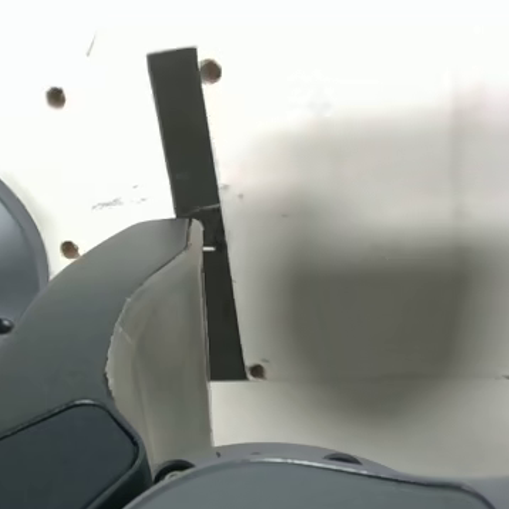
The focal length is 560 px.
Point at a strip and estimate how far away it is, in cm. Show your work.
Position in the image: (198, 206)
Edge pixels: (170, 50), (222, 379)
Apparent size = √((222 - 170)² + (379 - 50)²) = 333 px
Actual size ≈ 14.8 cm
Distance = focal length × actual size / apparent size = 560 × 14.8 / 333 = 24.9 cm
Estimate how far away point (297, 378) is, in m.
0.260
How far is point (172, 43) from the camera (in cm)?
20.8
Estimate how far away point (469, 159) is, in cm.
20.6
